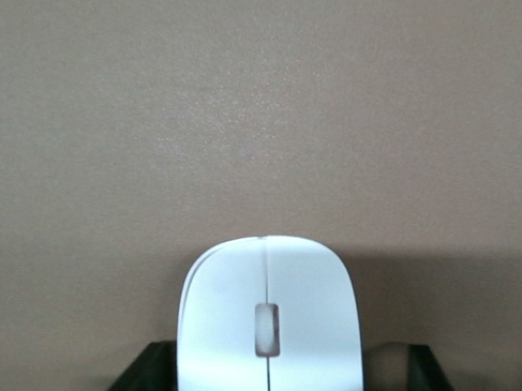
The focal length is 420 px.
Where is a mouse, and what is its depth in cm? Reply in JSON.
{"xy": [271, 362], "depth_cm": 12.9}
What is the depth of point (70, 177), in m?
0.14
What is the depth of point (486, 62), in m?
0.15
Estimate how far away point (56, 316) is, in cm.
14.4
